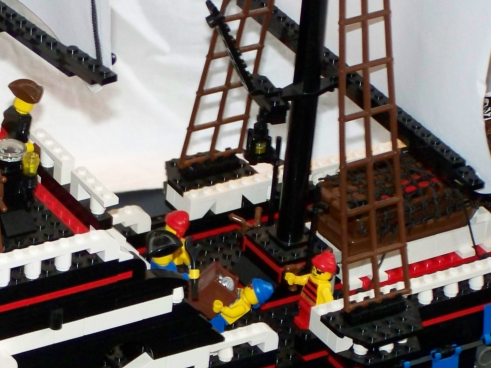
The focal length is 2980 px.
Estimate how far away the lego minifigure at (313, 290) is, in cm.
149.4
